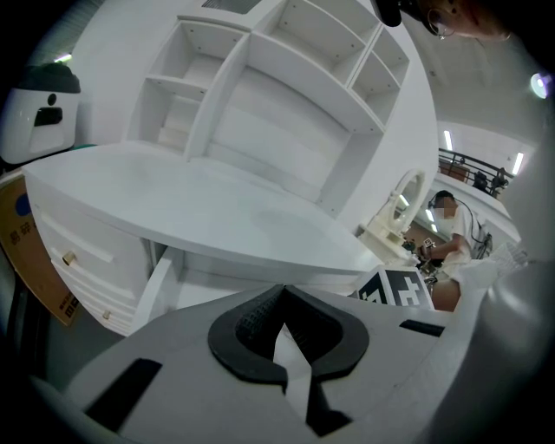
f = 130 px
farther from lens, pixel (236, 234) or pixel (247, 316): Pixel (236, 234)
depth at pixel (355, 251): 34 centimetres
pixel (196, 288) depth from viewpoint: 19 centimetres
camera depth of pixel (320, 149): 67 centimetres
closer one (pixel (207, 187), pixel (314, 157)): Pixel (207, 187)
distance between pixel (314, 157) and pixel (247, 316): 78 centimetres
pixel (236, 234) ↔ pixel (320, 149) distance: 72 centimetres
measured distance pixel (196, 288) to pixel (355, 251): 39 centimetres
